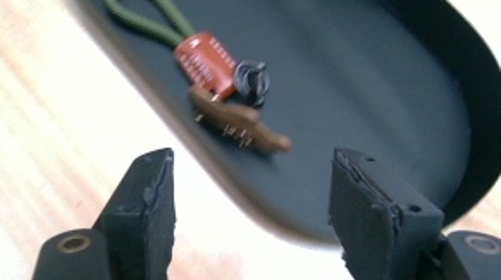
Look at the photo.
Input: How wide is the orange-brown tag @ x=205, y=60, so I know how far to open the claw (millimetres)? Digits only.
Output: 25
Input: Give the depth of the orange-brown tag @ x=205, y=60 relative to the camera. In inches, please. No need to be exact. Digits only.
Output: 9
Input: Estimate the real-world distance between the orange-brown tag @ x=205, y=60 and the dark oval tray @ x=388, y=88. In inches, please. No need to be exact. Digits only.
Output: 4
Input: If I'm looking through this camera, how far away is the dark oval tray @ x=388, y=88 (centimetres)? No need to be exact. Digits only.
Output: 22
